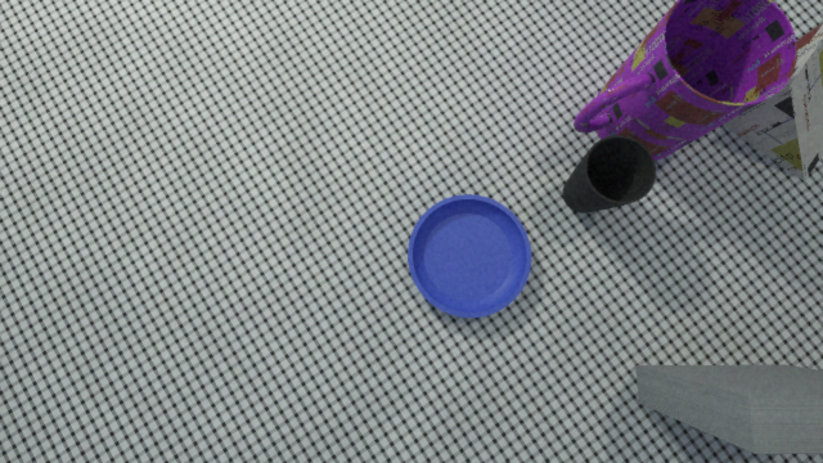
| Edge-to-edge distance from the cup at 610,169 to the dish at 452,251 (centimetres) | 4.3 |
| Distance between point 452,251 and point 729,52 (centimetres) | 24.8 |
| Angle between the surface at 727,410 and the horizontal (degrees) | 90 |
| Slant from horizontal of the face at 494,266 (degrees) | 0 |
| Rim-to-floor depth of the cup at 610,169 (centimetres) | 6.5 |
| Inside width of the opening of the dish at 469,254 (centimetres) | 8.9 |
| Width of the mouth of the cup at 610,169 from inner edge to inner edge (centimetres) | 4.5 |
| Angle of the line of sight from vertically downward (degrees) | 9 |
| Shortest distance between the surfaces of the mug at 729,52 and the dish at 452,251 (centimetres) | 7.8 |
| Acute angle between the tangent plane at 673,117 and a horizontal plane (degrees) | 90 |
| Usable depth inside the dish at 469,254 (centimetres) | 1.2 |
